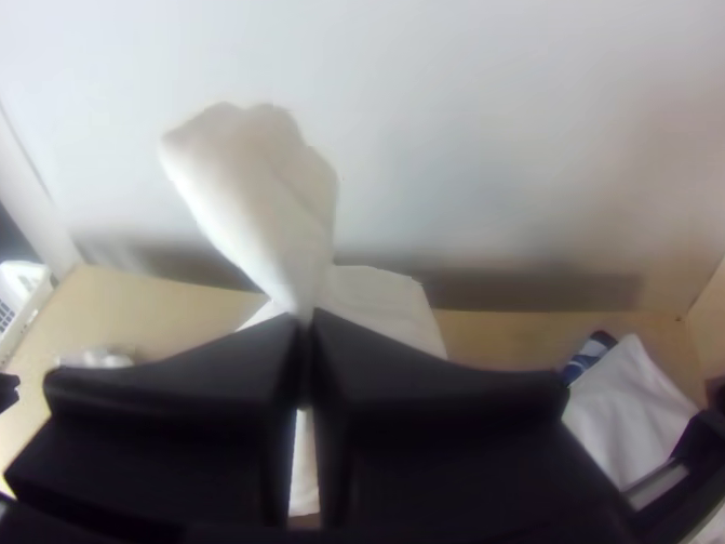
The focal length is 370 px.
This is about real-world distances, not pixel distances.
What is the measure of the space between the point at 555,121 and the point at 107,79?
30.58 inches

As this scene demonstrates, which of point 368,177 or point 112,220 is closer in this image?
point 368,177

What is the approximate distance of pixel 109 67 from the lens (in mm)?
491

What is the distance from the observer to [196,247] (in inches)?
32.23

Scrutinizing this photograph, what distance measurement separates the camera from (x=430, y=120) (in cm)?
47.8

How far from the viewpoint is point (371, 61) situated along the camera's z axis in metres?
0.43

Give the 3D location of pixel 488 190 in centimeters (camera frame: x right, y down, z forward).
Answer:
(19.9, -11.9, 54.4)

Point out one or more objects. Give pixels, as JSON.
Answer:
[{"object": "shirt", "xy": [264, 189]}]

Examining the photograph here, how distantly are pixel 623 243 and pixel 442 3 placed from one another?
0.52m

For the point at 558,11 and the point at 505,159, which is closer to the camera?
the point at 558,11

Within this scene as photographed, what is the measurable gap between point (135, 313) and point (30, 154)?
0.72 m

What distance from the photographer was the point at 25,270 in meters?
0.68

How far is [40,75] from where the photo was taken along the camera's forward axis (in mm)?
516

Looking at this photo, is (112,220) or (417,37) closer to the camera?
(417,37)

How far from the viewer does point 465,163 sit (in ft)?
1.70

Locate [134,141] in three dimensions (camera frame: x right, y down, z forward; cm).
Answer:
(-45.9, -25.7, 61.5)

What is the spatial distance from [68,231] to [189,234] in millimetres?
619

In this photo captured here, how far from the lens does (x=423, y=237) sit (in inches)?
25.22
